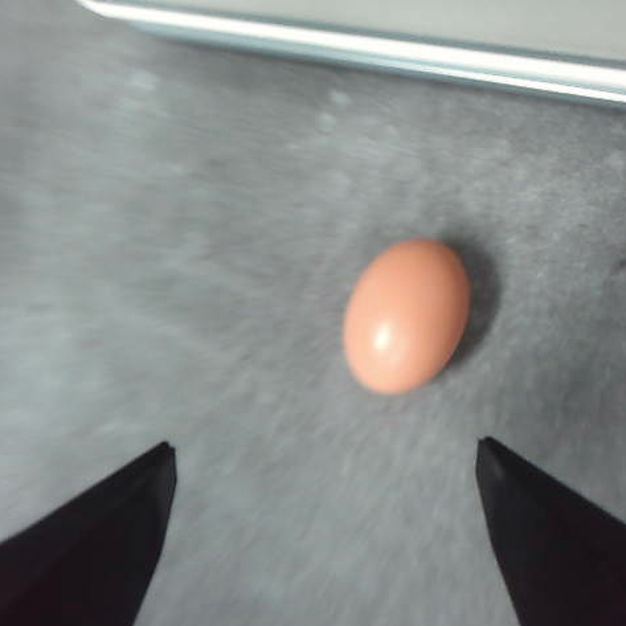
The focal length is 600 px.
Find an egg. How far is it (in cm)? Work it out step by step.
Pixel: (405, 315)
Opposite edges: (370, 387), (443, 242)
Span in the image = √((443 − 370)² + (387 − 242)²) = 162 px
Physical span ≈ 6.0 cm
Distance = focal length × physical span ÷ span in the image = 600 × 6.0 ÷ 162 = 22.2 cm
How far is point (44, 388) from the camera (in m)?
0.304
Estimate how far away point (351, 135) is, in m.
0.276
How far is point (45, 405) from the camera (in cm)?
30.1
